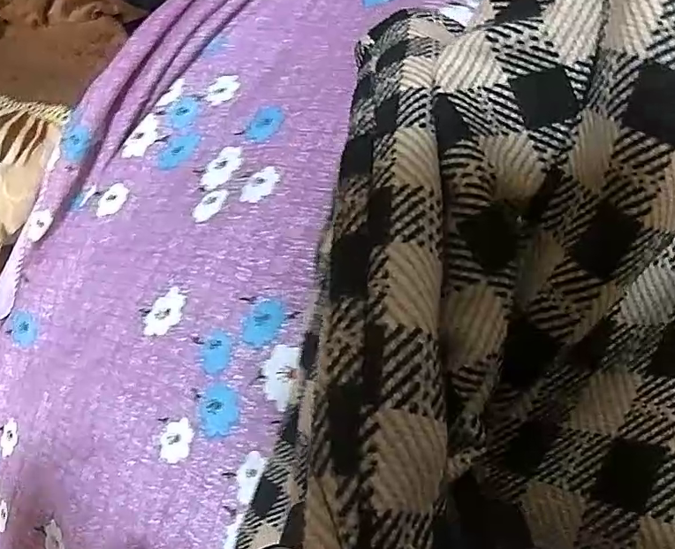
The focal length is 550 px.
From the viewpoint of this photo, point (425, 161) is 10.0 centimeters away.
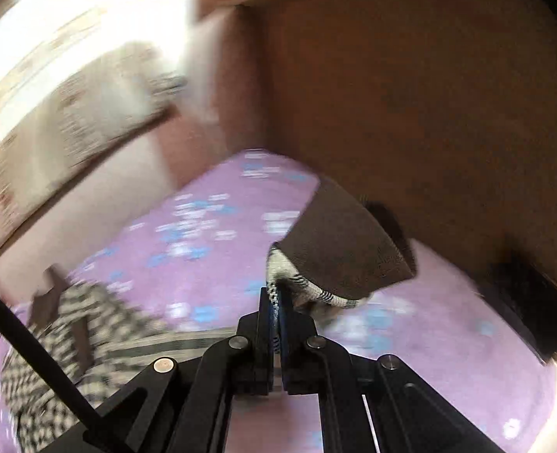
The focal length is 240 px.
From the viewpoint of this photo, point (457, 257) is 27.3 centimeters away.
